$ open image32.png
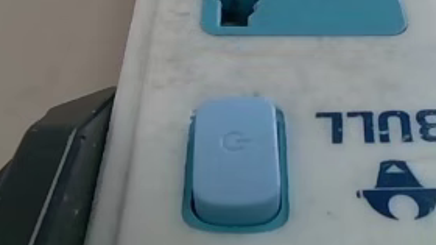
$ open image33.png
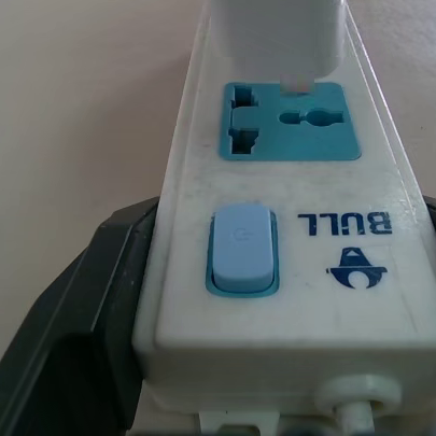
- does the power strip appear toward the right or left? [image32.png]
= right
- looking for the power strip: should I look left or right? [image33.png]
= right
